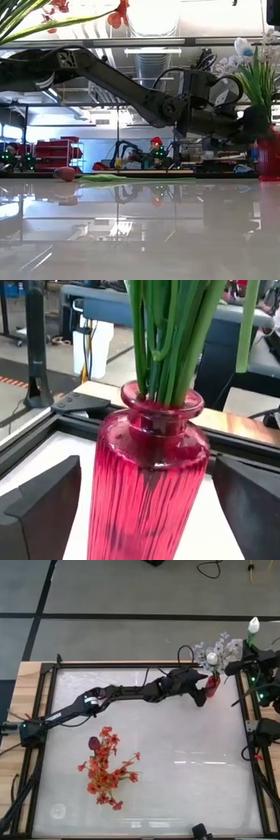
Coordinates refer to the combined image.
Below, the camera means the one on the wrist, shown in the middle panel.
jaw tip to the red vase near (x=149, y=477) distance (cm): 1.7
